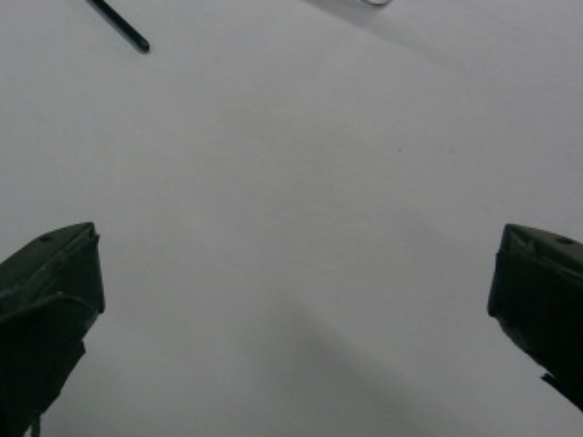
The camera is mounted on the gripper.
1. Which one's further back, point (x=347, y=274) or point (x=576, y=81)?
Looking at point (x=347, y=274) and point (x=576, y=81), the one further back is point (x=576, y=81).
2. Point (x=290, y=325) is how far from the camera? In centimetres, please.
Point (x=290, y=325) sits 15.5 centimetres from the camera.
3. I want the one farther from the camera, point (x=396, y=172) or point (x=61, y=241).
Seen from the camera, of point (x=396, y=172) and point (x=61, y=241) the further one is point (x=396, y=172).
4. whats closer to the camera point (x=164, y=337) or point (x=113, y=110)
Between point (x=164, y=337) and point (x=113, y=110), the lens is nearest to point (x=164, y=337).
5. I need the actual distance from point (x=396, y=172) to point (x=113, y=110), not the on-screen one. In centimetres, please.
Between point (x=396, y=172) and point (x=113, y=110), the distance is 14.3 centimetres.
